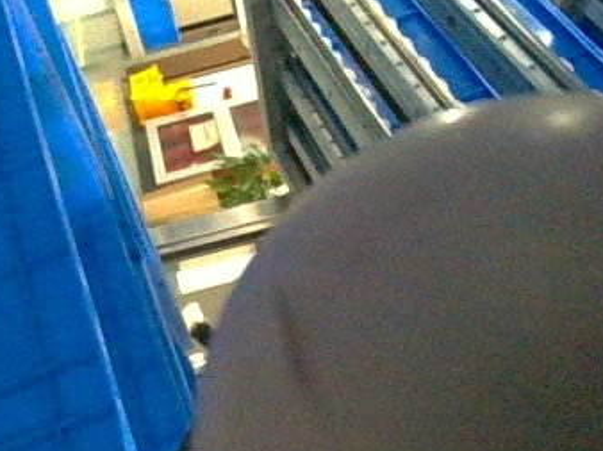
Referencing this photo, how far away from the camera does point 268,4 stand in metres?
1.23

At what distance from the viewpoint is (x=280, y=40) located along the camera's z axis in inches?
51.64

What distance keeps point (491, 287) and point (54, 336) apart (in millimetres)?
303

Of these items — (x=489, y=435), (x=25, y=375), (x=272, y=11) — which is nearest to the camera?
(x=489, y=435)

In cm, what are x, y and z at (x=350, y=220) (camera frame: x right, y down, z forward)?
(0.5, -0.1, 8.3)

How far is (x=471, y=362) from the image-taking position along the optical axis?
0.07m

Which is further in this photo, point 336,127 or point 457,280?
point 336,127

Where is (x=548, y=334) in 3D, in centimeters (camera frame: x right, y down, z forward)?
(2.3, 1.0, 7.1)

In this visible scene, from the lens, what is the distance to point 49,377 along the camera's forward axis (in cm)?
32.6

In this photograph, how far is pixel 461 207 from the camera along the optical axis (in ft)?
0.26

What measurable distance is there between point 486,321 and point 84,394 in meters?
0.28

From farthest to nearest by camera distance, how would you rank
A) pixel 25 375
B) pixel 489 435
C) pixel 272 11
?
pixel 272 11, pixel 25 375, pixel 489 435

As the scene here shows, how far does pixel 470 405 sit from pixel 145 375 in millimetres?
652

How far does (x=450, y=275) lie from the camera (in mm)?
75

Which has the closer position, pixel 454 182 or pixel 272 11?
pixel 454 182

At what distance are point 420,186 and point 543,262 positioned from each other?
0.051ft

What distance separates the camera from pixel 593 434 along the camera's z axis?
0.221 feet

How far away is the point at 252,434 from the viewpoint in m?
0.08

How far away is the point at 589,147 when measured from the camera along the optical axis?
79mm

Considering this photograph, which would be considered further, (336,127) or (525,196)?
(336,127)

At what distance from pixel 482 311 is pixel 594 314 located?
0.01m

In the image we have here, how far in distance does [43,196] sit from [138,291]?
0.35m

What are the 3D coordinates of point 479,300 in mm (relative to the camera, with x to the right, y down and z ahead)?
(17, 8, 74)
